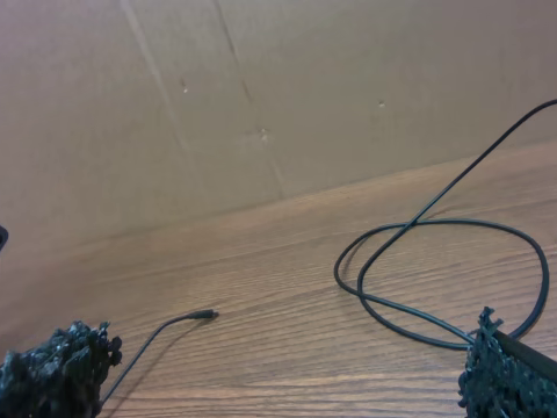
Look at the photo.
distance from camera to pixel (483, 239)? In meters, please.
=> Approximately 0.385 m
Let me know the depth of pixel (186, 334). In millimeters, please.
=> Approximately 417 mm
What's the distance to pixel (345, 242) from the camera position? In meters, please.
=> Approximately 0.472 m
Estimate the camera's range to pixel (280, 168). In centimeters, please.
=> Approximately 63.9 cm
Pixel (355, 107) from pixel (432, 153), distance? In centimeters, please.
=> Approximately 14.0 cm
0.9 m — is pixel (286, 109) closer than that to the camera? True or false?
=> True
